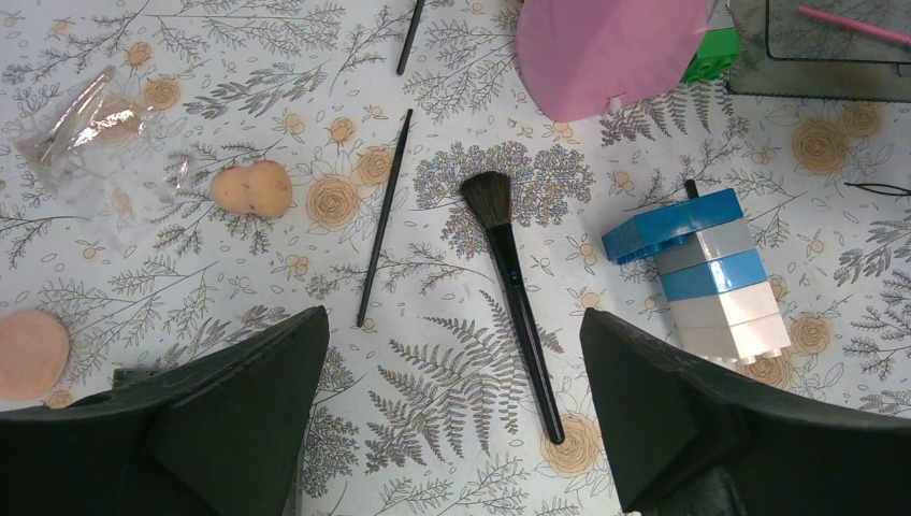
Input: If this photo were printed on clear film and viewed from the front, would the thin black pencil at (403, 137) be on the right or left of the green block at (719, 48)?
Output: left
Input: If the image were mirrored left-to-right, which side would the green block at (719, 48) be on relative to the pink pencil at (871, 27), right or left?
Output: right
Input: After applying np.flipud to the image, which would appear lower, the thin black pencil at (403, 137) or the green block at (719, 48)?
Output: the green block
Input: The arm sets a ruler down so it separates the thin black pencil at (403, 137) from the pink pencil at (871, 27). Which side of the ruler is the pink pencil at (871, 27) on in the image, right or left?
Output: right
